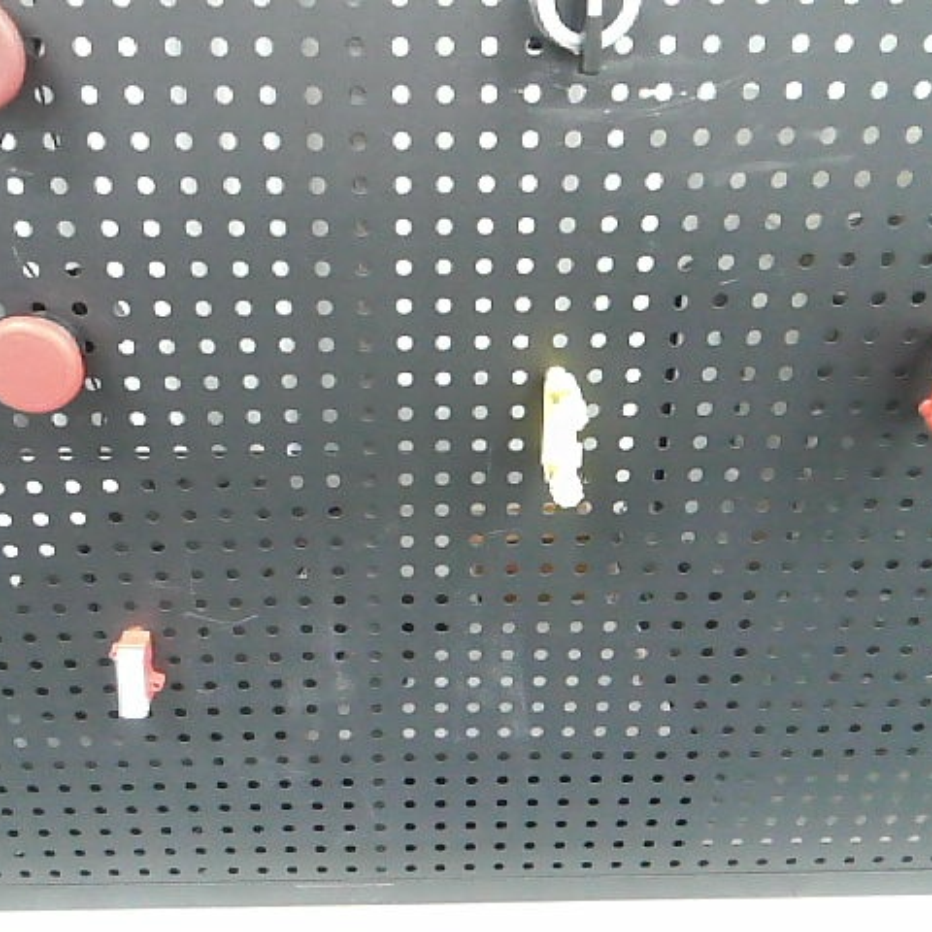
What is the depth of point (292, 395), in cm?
39.4
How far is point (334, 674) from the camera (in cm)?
46.0
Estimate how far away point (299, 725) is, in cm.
47.2
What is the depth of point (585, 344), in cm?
38.7
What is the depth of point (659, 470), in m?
0.415
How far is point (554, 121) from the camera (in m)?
0.350
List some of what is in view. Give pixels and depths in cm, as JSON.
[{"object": "yellow terminal block", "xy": [562, 451], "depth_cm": 36.7}, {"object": "red white connector block", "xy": [138, 678], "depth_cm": 43.7}, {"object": "black perforated pegboard panel", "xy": [255, 445], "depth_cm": 40.4}]
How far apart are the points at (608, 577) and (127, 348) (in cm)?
23.2
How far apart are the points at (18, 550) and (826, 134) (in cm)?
37.4
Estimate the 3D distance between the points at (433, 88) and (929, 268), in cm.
20.9
